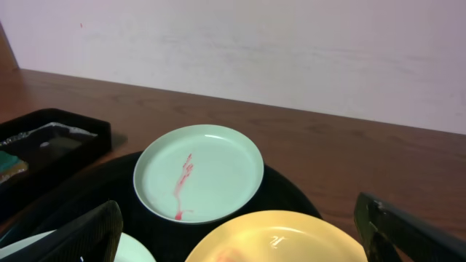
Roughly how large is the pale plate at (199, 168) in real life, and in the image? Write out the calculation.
Actual span ~ 17.9 cm
Opposite edges: (134, 186), (262, 161)
Span in the image = sqrt((262 - 134)**2 + (186 - 161)**2) = 130 px
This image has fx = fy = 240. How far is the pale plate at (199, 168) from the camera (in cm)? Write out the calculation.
Distance = focal length * actual span / span in the image = 240 * 17.9 / 130 = 33.0 cm
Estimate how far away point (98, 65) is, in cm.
71.7
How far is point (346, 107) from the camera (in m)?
0.575
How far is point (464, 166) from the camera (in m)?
0.421
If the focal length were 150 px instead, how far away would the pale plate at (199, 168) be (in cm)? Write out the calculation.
Distance = focal length * actual span / span in the image = 150 * 17.9 / 130 = 20.7 cm
